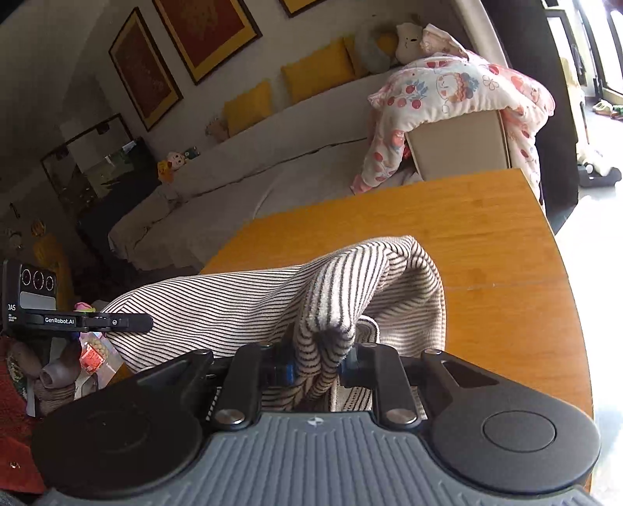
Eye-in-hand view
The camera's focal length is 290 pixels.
Along the viewing direction, how far away is the sofa near (273,156)?
Options: 18.7 cm | 38.2 cm | 78.0 cm | 159.1 cm
159.1 cm

Which object lies further away from the lens, the surface at (338,193) or the surface at (199,187)?
Options: the surface at (199,187) | the surface at (338,193)
the surface at (199,187)

From where this photo was taken, how far away is the surface at (455,58)?
Options: 7.5 cm | 48.8 cm | 26.1 cm | 14.0 cm
48.8 cm

distance from camera to the surface at (246,54)?
Options: 88.0 cm | 143.8 cm
143.8 cm

